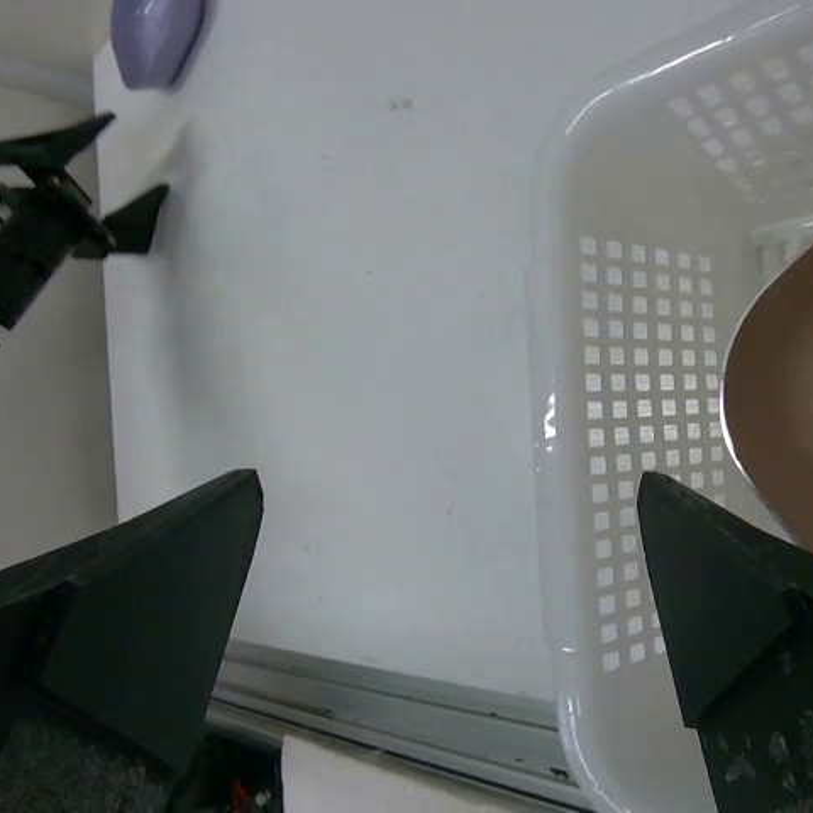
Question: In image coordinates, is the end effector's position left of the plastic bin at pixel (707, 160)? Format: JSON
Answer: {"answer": true}

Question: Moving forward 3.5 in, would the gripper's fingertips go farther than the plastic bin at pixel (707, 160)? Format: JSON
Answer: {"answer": false}

